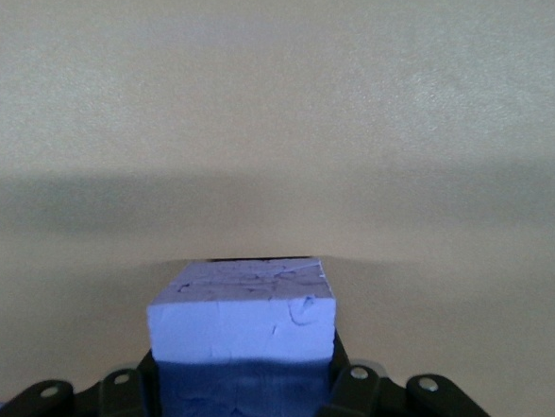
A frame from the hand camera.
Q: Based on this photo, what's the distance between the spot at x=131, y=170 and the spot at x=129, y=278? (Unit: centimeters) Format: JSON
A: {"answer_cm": 5.6}
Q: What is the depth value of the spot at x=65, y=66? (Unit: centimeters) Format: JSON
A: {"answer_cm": 17.1}
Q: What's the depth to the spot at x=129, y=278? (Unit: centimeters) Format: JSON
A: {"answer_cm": 18.8}
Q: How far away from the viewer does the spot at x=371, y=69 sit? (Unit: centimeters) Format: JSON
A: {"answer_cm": 16.8}
